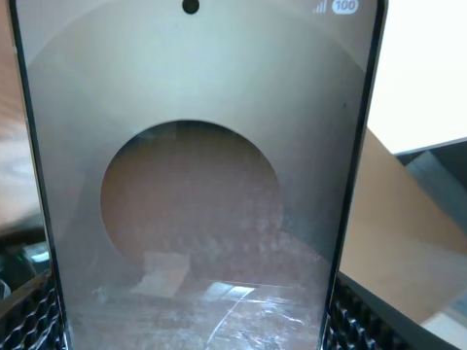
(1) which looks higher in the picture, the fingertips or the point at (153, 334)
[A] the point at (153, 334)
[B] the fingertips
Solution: [B]
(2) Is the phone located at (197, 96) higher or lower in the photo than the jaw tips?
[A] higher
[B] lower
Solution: [A]
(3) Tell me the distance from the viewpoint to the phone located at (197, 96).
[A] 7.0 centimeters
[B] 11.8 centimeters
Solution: [A]
